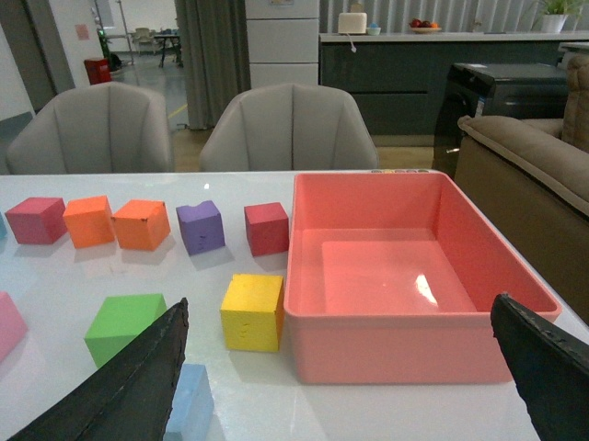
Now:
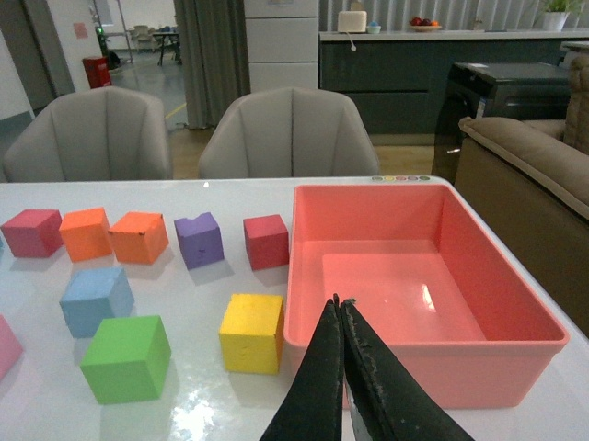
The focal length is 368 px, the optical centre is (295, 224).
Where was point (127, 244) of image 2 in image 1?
[129, 230]
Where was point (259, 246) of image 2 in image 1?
[260, 233]
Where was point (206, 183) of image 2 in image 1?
[207, 176]
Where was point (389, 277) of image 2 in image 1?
[388, 263]
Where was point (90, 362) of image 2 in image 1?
[94, 335]
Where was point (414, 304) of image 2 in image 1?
[412, 287]
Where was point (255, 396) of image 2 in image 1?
[255, 372]
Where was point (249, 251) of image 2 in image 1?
[250, 237]
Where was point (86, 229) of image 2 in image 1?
[89, 215]
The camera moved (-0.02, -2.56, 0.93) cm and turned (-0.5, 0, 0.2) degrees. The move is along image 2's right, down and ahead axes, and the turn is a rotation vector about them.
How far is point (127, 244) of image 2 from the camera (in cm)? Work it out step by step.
Same point in image 1: (129, 230)
Lens distortion: small
Without the rotation = (129, 230) rotated by (0.5, 0, -0.2) degrees = (129, 227)
Disparity in y = 227 − 244 = -17 px
Pixels from centre = 227 − 224 = 3 px
Depth = (focal length × move down − pixels from centre × move ahead) ÷ disparity = (368 × (-2.56) − 3 × 0.93) ÷ (-17) = (-942.08 − 2.79) ÷ (-17) = -944.87 ÷ (-17) = 55.6 cm
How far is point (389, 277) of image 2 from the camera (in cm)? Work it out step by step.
Same point in image 1: (388, 263)
Lens distortion: small
Without the rotation = (388, 263) rotated by (0.5, 0, -0.2) degrees = (388, 259)
Disparity in y = 259 − 277 = -18 px
Pixels from centre = 259 − 224 = 35 px
Depth = (focal length × move down − pixels from centre × move ahead) ÷ disparity = (368 × (-2.56) − 35 × 0.93) ÷ (-18) = (-942.08 − 32.55) ÷ (-18) = -974.63 ÷ (-18) = 54.1 cm
